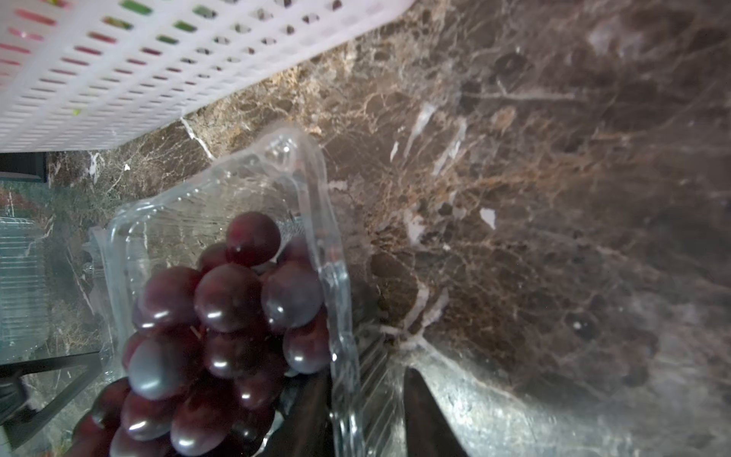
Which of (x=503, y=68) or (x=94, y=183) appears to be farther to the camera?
(x=94, y=183)

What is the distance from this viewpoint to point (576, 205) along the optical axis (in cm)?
9.4

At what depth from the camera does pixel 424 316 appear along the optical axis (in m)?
0.119

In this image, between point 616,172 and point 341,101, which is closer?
point 616,172

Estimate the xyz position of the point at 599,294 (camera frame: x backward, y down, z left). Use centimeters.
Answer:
(-9.2, 2.0, -8.6)

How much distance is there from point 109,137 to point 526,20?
0.261 meters

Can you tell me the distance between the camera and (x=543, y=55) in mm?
96

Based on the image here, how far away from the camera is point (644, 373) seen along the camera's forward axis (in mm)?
88

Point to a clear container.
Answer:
(130,237)

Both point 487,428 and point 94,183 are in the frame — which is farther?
point 94,183

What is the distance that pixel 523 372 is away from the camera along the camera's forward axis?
0.103 meters

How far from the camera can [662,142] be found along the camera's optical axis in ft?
0.275

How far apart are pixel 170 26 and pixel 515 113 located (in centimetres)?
12.8

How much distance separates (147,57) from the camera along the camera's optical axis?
10.1 centimetres

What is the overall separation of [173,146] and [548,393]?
26.6 cm

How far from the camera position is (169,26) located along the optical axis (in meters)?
0.086

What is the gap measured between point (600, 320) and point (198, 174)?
0.233m

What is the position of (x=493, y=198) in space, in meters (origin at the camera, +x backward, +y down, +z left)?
(-0.106, -0.014, -0.054)
